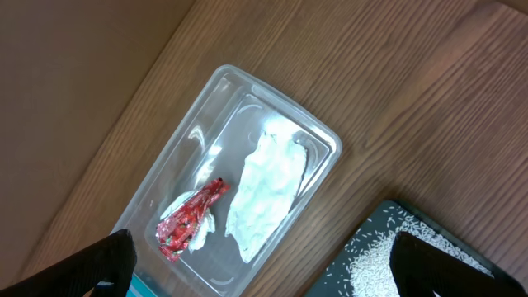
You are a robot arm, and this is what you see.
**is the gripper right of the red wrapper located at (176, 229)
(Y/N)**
Y

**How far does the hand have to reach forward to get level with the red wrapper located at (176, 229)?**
Close to 24.1 centimetres.

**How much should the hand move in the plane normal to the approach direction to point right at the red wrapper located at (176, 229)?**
The gripper should go 12.9 centimetres left and 20.8 centimetres down.

